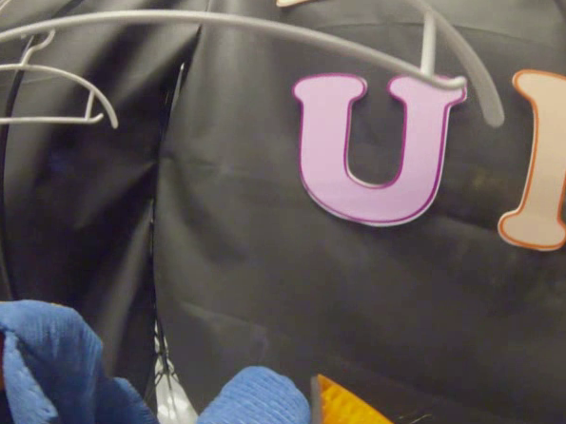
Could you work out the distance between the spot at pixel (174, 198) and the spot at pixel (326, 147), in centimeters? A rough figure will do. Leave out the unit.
41
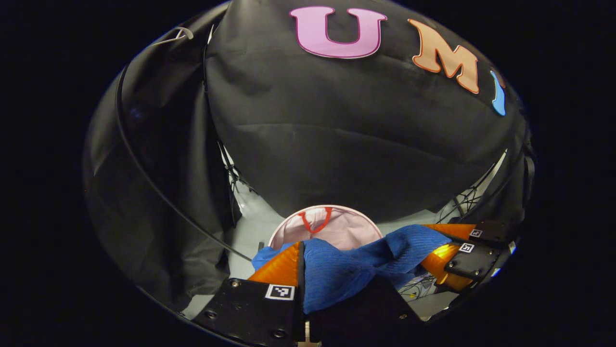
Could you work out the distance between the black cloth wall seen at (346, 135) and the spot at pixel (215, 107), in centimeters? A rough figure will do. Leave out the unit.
53
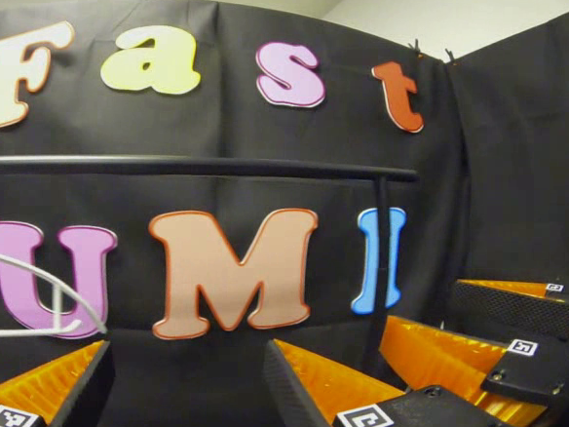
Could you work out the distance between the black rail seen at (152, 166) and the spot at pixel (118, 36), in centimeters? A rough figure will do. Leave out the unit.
64
